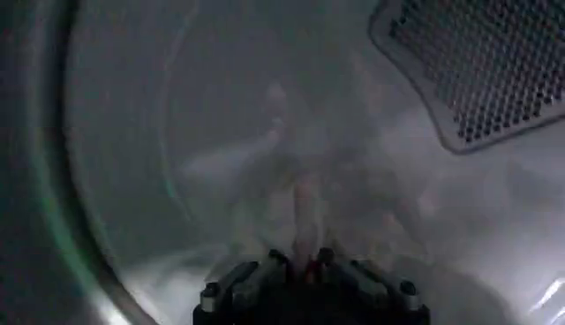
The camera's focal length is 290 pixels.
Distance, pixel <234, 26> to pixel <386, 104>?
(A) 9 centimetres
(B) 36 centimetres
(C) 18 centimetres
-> (A)
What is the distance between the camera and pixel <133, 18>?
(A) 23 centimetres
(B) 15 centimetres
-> (B)
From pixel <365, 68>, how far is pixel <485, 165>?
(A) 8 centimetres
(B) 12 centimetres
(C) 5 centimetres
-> (A)
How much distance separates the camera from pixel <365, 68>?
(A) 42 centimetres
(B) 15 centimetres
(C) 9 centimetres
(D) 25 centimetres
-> (B)
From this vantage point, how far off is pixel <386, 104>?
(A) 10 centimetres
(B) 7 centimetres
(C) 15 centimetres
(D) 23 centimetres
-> (C)
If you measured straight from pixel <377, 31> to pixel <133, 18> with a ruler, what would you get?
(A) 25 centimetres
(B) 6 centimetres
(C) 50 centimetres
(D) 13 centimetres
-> (D)
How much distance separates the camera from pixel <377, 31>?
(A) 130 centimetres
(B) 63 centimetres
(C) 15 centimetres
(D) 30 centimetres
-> (C)
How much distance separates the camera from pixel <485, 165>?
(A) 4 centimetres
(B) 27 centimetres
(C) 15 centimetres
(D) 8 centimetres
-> (C)
